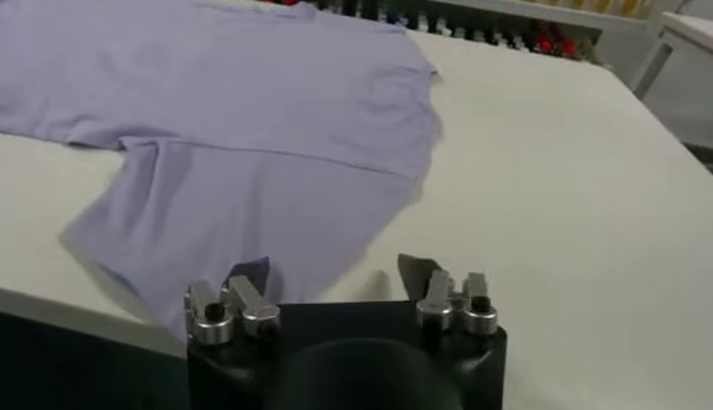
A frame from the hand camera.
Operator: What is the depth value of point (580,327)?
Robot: 9.3 in
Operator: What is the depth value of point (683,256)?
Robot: 11.8 in
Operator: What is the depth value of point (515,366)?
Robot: 8.3 in
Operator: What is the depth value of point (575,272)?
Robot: 10.6 in
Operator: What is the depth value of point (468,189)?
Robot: 12.8 in
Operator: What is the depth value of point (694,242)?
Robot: 12.4 in
